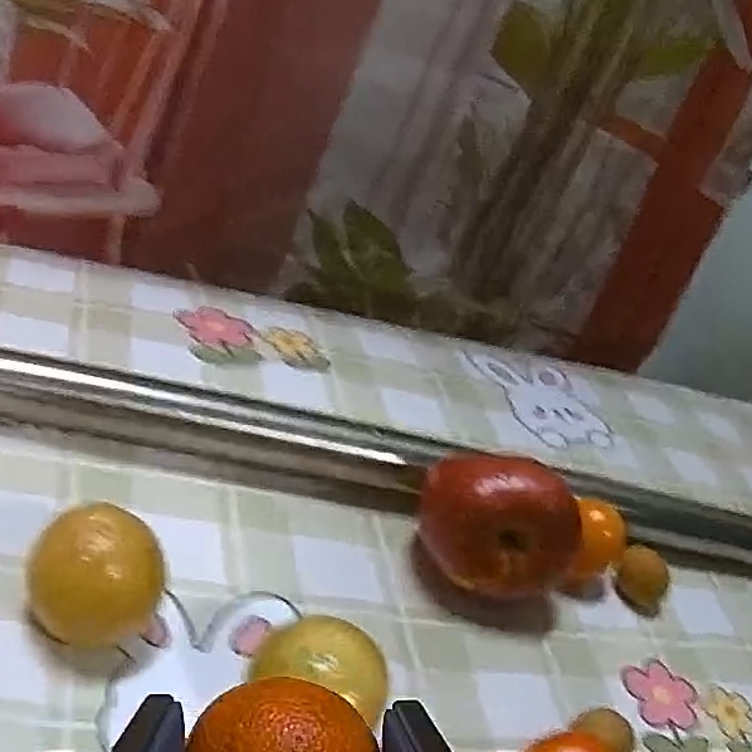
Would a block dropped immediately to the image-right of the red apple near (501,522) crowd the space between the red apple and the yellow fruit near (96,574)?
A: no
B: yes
A: no
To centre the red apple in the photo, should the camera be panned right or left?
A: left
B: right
B: right
